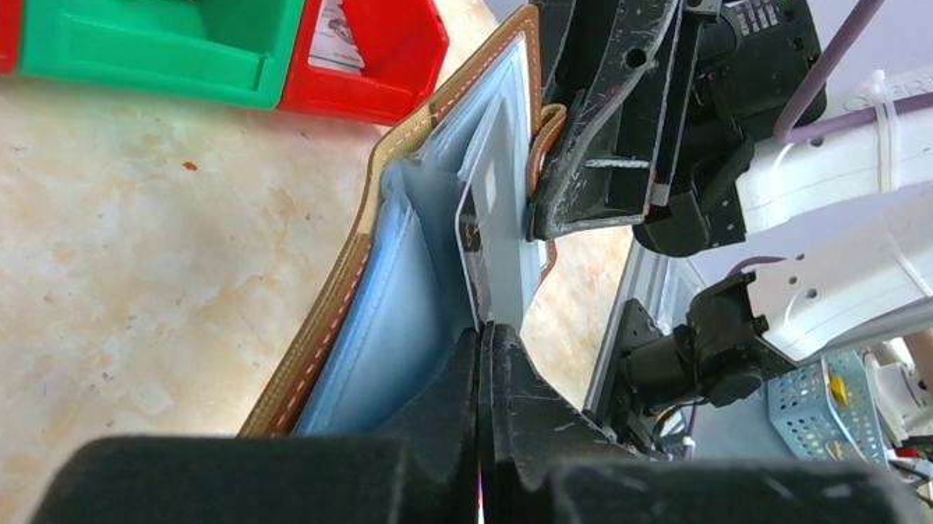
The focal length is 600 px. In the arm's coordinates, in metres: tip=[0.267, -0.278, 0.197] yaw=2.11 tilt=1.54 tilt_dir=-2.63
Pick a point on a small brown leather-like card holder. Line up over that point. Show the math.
Small brown leather-like card holder: pixel (399, 289)
Going straight down, the gripper lands at: (183, 494)
Error right in the picture ~ -0.041 m (measured in the arm's xy plane; from this camera angle, the point appears right of the landing spot)
Error up in the picture ~ -0.015 m (measured in the arm's xy plane; from this camera angle, the point appears above the landing spot)
Picture right, in the arm's axes = (cos(yaw), sin(yaw)) = (cos(2.11), sin(2.11)) = (-0.513, 0.858)
Picture up, in the arm's axes = (-sin(yaw), cos(yaw)) = (-0.858, -0.513)
Move = error right * picture right + error up * picture up = -0.041 * (-0.513, 0.858) + (-0.015) * (-0.858, -0.513) = (0.034, -0.027) m
New position = tip + move = (0.267, -0.278) + (0.034, -0.027) = (0.301, -0.305) m
Distance to move = sqrt(0.034**2 + (-0.027)**2) = 0.043 m
Already lined up (within 0.02 m)? 0.043 >= 0.02, so no
